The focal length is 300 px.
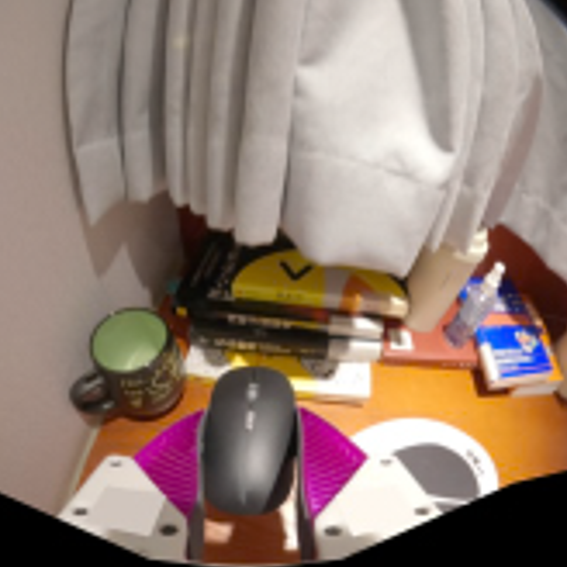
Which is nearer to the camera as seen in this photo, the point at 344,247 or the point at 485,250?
the point at 344,247

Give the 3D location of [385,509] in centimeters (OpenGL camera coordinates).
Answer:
(3.3, -6.5, -6.6)

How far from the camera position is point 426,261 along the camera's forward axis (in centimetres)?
33.6

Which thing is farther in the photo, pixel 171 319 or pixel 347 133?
pixel 171 319

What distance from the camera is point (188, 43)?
16.3 centimetres

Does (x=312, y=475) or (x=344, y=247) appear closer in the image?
(x=312, y=475)

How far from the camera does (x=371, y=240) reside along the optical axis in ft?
0.628

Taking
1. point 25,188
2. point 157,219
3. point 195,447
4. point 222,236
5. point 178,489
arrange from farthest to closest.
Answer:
point 222,236
point 157,219
point 25,188
point 195,447
point 178,489

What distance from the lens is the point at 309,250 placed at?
0.200 metres

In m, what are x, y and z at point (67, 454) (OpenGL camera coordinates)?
(-0.211, -0.172, -0.206)

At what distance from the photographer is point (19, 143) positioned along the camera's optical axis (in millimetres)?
127

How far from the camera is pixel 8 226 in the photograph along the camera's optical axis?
137mm

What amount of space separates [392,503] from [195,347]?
0.311 metres

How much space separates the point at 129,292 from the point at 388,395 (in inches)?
13.59

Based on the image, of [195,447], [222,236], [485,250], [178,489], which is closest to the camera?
[178,489]

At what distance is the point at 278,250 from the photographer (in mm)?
397

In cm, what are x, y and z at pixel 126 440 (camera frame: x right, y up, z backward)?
(-16.6, -17.1, -26.3)

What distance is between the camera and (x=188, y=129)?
0.202 metres

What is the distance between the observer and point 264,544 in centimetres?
20.1

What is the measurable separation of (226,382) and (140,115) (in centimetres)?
23.7

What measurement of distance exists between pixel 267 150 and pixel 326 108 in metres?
0.045

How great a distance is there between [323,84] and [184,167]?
135mm

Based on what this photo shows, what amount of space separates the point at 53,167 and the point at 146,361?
19.2 centimetres
